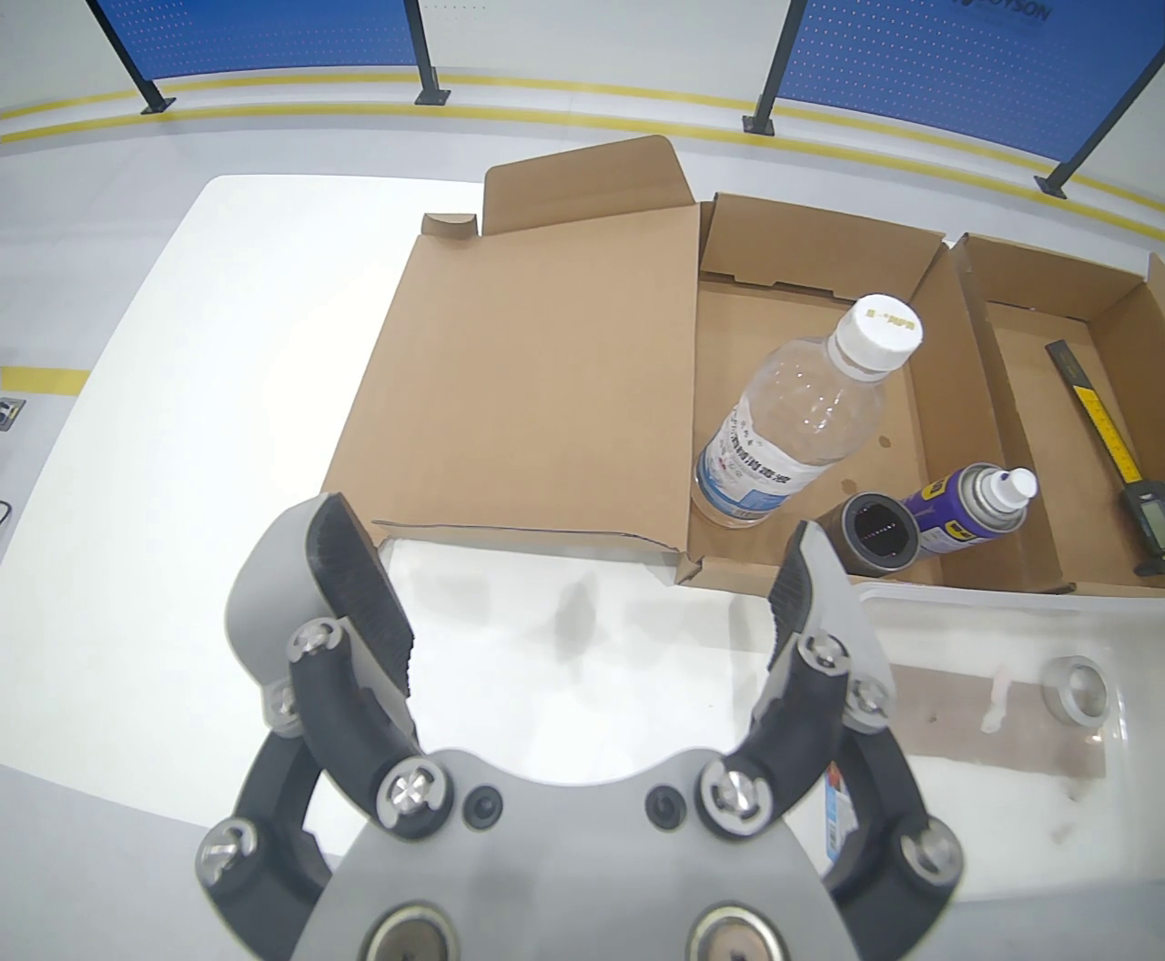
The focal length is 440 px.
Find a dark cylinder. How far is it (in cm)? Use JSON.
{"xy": [871, 531], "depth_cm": 27.2}
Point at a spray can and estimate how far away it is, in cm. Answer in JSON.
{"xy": [977, 505], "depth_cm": 23.4}
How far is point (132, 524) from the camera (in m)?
0.32
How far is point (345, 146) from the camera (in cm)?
172.8
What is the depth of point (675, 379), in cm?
30.0
